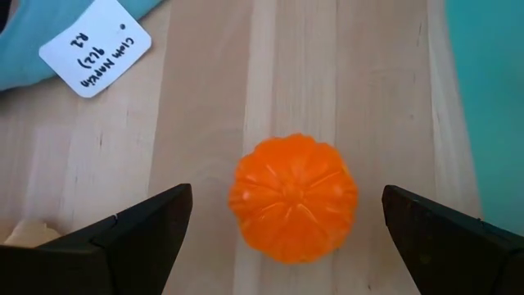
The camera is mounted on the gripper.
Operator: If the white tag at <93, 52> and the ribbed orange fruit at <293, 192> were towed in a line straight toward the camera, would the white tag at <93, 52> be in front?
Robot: no
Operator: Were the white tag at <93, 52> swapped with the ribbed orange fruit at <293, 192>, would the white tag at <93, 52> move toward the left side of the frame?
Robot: no
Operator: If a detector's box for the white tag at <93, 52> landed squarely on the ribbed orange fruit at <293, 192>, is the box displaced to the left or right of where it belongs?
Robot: right
